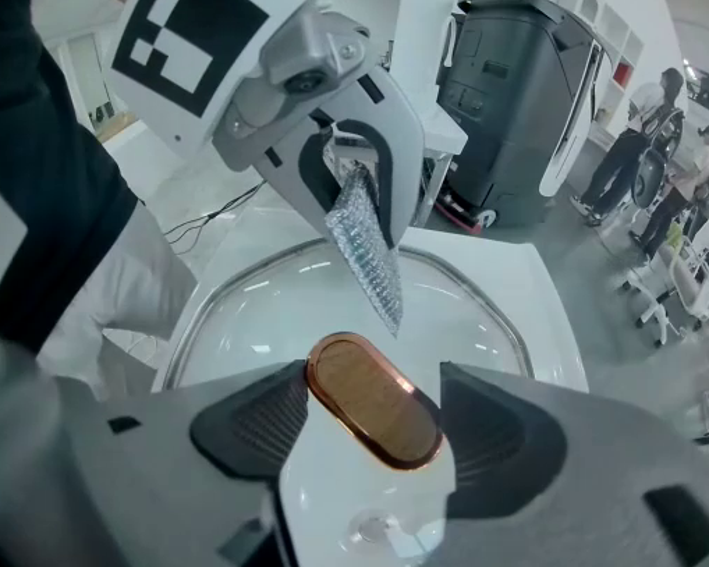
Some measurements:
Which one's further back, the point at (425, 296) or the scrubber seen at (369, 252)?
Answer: The point at (425, 296).
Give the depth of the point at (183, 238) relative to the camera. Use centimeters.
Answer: 133.5 cm.
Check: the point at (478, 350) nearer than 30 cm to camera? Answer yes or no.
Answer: Yes.
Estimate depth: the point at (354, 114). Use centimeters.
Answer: 8.7 cm.
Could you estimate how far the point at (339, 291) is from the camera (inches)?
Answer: 7.9 in.
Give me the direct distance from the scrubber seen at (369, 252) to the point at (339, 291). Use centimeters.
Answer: 10.1 cm.
